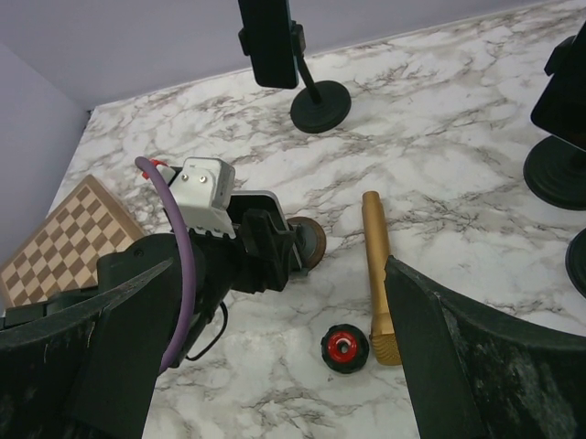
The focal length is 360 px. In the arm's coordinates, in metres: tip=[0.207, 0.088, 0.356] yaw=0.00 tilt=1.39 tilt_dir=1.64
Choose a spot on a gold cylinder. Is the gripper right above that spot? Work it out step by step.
Gold cylinder: at (383, 338)
Going straight down, the gripper lands at: (385, 362)
Offset right in the image ≈ 0.001 m
Offset up in the image ≈ 0.024 m
Image right, in the arm's axes = (cos(yaw), sin(yaw)) = (cos(0.00), sin(0.00)) = (1.000, 0.000)
Image up, in the arm's axes = (-sin(yaw), cos(yaw)) = (0.000, 1.000)
Move = offset right × image right + offset up × image up = 0.001 × (1.000, 0.000) + 0.024 × (0.000, 1.000) = (0.001, 0.024) m
New position = tip + move = (0.207, 0.088) + (0.001, 0.024) = (0.208, 0.112) m
Length of the move = √(0.001² + 0.024²) = 0.024 m
Lined up (within 0.02 m)? 0.024 ≥ 0.02, so no
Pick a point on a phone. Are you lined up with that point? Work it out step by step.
Phone: at (265, 36)
Going straight down, the gripper lands at: (385, 362)
Offset right in the image ≈ -0.085 m
Offset up in the image ≈ 0.399 m
Image right, in the arm's axes = (cos(yaw), sin(yaw)) = (cos(0.00), sin(0.00)) = (1.000, 0.000)
Image up, in the arm's axes = (-sin(yaw), cos(yaw)) = (0.000, 1.000)
Move = offset right × image right + offset up × image up = -0.085 × (1.000, 0.000) + 0.399 × (0.000, 1.000) = (-0.085, 0.399) m
New position = tip + move = (0.207, 0.088) + (-0.085, 0.399) = (0.122, 0.487) m
Length of the move = √((-0.085)² + 0.399²) = 0.408 m
Lined up (within 0.02 m)? 0.408 ≥ 0.02, so no
